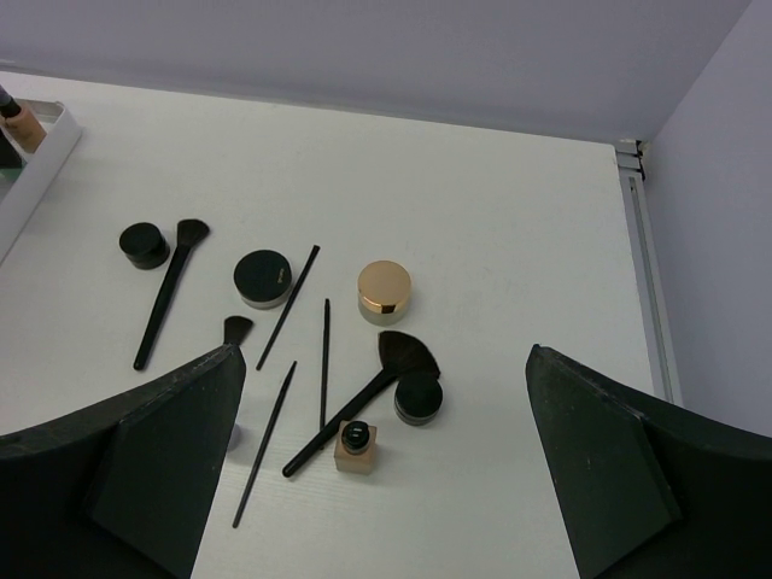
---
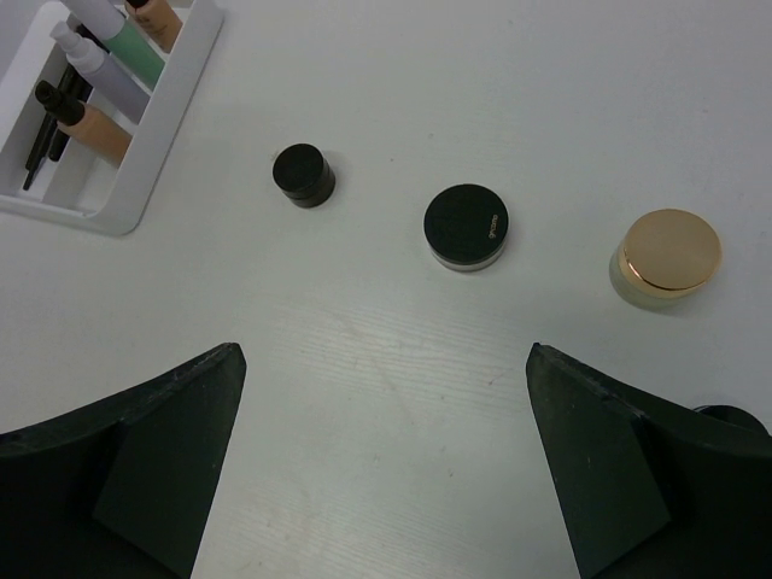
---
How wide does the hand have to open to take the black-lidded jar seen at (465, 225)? 6.1cm.
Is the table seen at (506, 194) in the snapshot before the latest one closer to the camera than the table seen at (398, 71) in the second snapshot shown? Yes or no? No.
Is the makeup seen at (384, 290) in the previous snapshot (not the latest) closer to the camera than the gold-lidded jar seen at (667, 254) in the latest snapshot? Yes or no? No.
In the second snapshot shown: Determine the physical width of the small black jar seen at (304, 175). 4.3cm.
